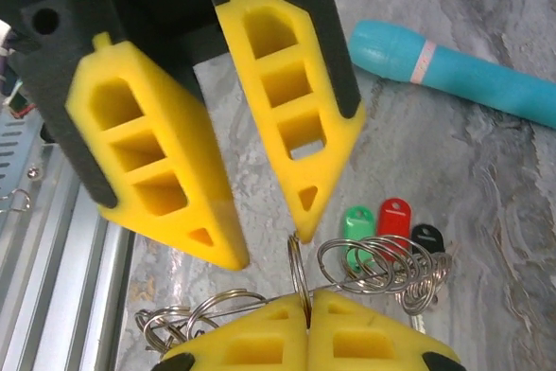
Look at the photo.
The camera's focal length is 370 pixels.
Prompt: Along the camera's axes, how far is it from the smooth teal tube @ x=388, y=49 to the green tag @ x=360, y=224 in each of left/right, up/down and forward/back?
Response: left: 3.1 cm; down: 13.9 cm; back: 5.4 cm

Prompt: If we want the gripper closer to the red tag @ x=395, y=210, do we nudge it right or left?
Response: right

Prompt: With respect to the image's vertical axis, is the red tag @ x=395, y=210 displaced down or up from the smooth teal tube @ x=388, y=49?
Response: down

